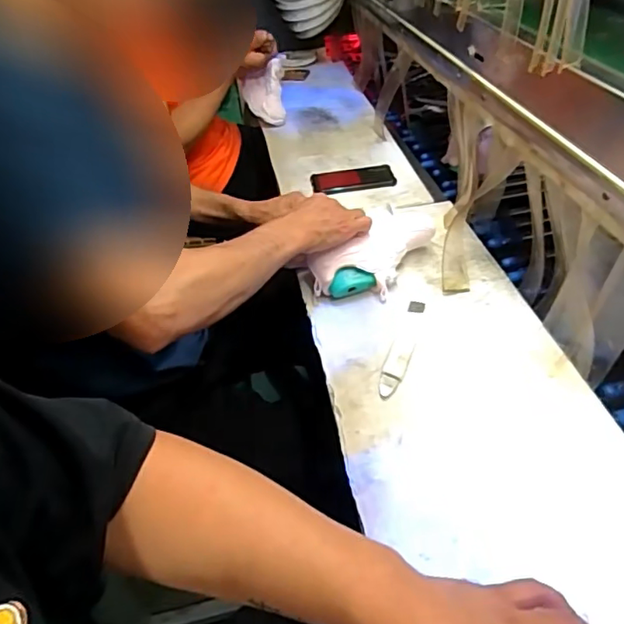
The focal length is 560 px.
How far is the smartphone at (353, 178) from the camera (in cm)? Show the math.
Opposite edges: (311, 185), (394, 174)
Real size parallel to the image plane ≈ 16.3 cm
Apparent size = √((394 - 311)² + (185 - 174)²) = 84 px
Depth = focal length × real size / apparent size = 560 × 16.3 / 84 = 108.7 cm
